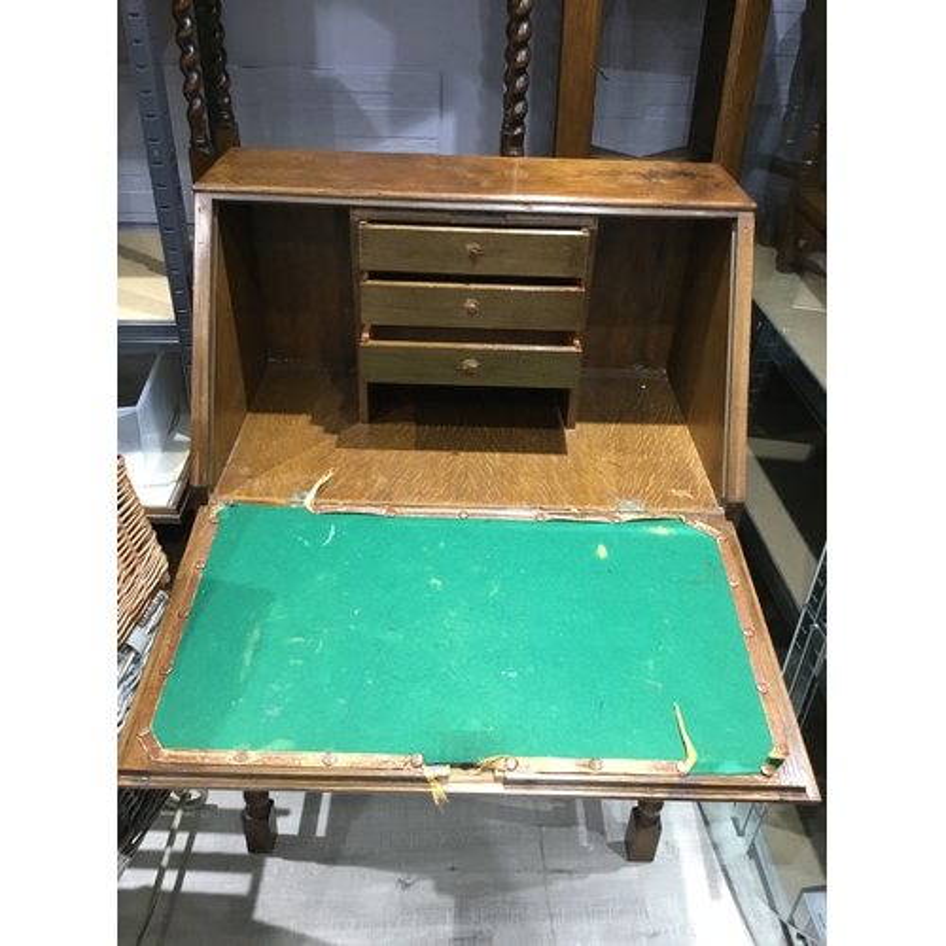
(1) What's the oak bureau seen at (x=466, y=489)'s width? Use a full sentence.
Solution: The true width of the oak bureau seen at (x=466, y=489) is 0.80 meters.
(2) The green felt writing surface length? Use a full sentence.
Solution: The longest side of the green felt writing surface is approximately 0.65 meters.
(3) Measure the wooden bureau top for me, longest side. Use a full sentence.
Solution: Measured along its longest side, the wooden bureau top is about 0.70 meters.
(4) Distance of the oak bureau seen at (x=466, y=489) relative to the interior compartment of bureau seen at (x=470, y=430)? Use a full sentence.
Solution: The actual distance between the interior compartment of bureau seen at (x=470, y=430) and the oak bureau seen at (x=466, y=489) is close to 0.15 meters.
